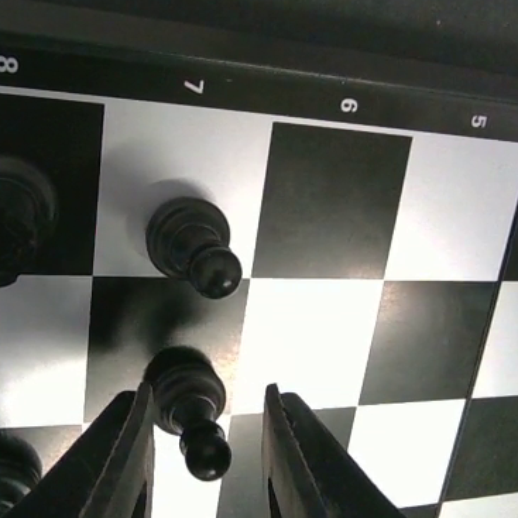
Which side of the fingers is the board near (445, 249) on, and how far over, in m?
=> right 0.052 metres
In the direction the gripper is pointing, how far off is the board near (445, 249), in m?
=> 0.038 metres
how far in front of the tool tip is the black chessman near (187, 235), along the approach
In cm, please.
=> 1.4 centimetres
